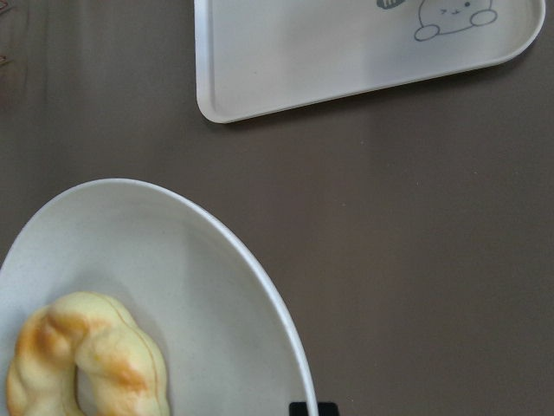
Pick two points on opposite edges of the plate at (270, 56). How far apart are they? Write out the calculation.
Actual size ~ 28.8 cm
Edges: (196, 61), (505, 61)
Size in pixels = 505 - 196 = 309 px
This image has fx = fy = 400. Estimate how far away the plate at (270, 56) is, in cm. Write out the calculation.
Distance from the camera = focal length * actual size / size in pixels = 400 * 28.8 / 309 = 37.3 cm
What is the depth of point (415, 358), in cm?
31.3
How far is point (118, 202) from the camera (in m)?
0.19
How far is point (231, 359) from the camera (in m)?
0.17
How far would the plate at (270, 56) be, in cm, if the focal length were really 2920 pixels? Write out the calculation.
Distance from the camera = focal length * actual size / size in pixels = 2920 * 28.8 / 309 = 272.2 cm
